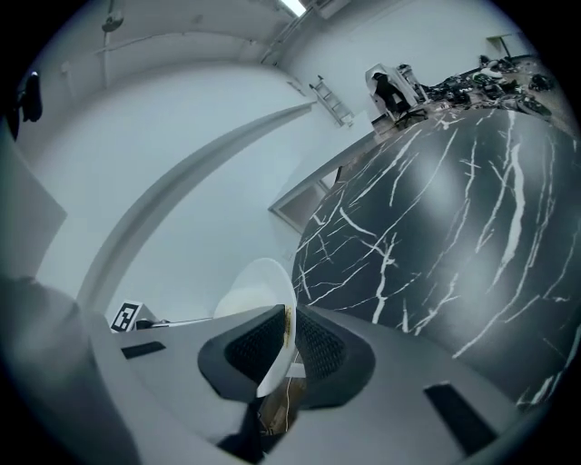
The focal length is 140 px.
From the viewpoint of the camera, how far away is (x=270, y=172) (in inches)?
54.41

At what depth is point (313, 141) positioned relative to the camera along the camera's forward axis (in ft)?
7.112

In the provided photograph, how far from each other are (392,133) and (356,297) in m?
3.041

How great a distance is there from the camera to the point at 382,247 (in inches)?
8.57

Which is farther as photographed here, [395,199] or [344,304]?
[395,199]

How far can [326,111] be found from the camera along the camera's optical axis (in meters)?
3.087

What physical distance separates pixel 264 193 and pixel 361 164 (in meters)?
0.978

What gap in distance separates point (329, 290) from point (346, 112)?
4596 millimetres

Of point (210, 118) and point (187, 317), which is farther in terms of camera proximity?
point (210, 118)

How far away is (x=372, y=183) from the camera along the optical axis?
0.343 meters

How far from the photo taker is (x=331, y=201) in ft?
1.526

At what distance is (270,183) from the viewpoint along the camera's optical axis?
1342 millimetres

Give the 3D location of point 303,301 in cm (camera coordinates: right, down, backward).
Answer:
(2.6, 14.6, -28.5)

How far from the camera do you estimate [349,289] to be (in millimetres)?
221

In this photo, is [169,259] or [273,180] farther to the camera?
[273,180]

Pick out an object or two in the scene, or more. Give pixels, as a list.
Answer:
- plate (257, 293)
- table (453, 227)

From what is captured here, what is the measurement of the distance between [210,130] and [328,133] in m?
2.800

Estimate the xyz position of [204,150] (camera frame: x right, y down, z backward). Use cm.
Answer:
(-69.8, -67.6, -88.9)
